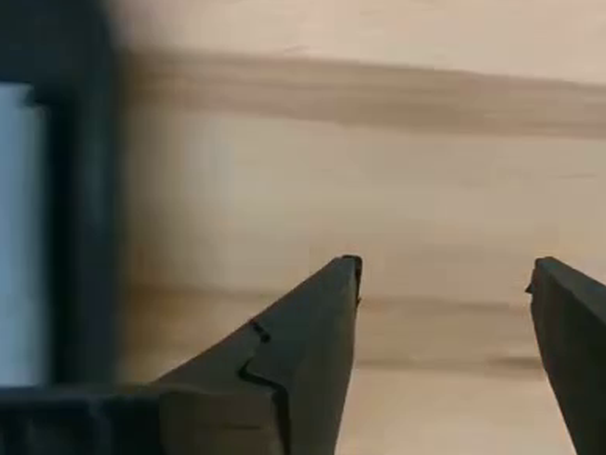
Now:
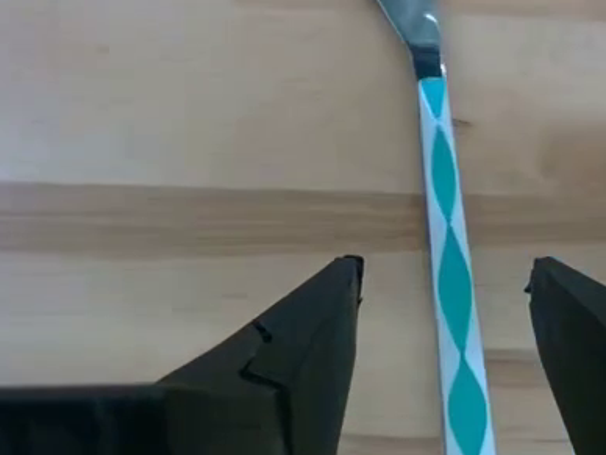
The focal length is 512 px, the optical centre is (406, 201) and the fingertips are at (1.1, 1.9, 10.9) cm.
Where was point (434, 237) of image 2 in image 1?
out of view
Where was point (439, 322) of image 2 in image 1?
out of view
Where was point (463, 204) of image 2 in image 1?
out of view
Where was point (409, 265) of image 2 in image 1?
out of view
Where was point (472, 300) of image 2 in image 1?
out of view
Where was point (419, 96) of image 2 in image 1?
out of view
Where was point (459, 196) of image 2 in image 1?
out of view
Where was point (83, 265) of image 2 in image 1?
[384, 136]
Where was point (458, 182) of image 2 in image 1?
out of view
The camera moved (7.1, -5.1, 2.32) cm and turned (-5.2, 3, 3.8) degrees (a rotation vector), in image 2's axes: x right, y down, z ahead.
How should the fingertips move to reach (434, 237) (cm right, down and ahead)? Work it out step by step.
In image 1: out of view, so can't triangulate
Depth ≈ 12.7 cm
Right of the camera = (x − centre x) × depth ÷ focal length = (434 − 406) × 12.7 ÷ 512 = 0.7 cm
Down from the camera = (y − centre y) × depth ÷ focal length = (237 − 201) × 12.7 ÷ 512 = 0.9 cm
Offset = (right, down, depth) − fingertips = (0.7, 0.9, 12.7) − (1.1, 1.9, 10.9) = (-0.4, -1.0, 1.8) cm
Between the fingers? no
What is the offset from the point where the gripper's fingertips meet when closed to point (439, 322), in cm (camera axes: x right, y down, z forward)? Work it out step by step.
In image 1: out of view, so can't triangulate
Depth ≈ 13.1 cm
Right of the camera = (x − centre x) × depth ÷ focal length = (439 − 406) × 13.1 ÷ 512 = 0.8 cm
Down from the camera = (y − centre y) × depth ÷ focal length = (322 − 201) × 13.1 ÷ 512 = 3.1 cm
Offset = (right, down, depth) − fingertips = (0.8, 3.1, 13.1) − (1.1, 1.9, 10.9) = (-0.3, 1.2, 2.2) cm
Between the fingers? no
